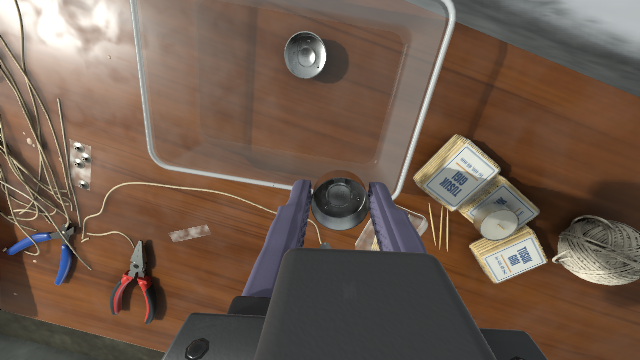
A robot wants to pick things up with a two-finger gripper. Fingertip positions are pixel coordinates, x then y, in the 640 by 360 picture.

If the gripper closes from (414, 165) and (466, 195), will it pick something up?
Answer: Yes

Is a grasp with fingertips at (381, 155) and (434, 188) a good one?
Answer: No

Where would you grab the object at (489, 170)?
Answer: [[416, 189], [463, 131]]

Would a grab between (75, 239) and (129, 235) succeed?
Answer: No

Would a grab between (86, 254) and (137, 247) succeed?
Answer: No

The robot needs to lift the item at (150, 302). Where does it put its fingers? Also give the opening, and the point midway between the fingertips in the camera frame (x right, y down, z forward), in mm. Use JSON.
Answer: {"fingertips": [[109, 281], [166, 297]], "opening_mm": 86, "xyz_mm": [-275, 166, 370]}

